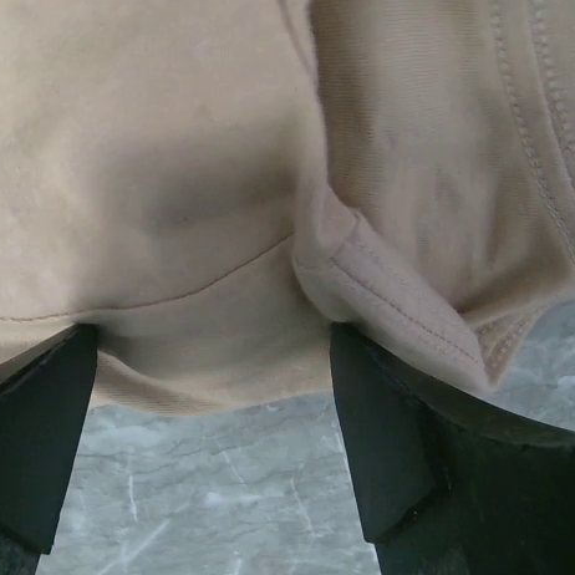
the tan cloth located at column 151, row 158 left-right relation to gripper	left
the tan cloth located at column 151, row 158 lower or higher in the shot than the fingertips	higher
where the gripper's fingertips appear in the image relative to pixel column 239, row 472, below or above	above
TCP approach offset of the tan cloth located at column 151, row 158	1.9 cm
